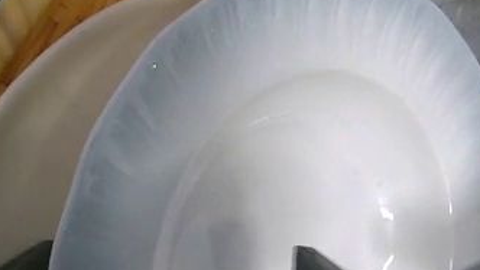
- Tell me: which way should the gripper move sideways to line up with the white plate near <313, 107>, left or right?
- Right.
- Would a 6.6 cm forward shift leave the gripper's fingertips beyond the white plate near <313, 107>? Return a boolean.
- True
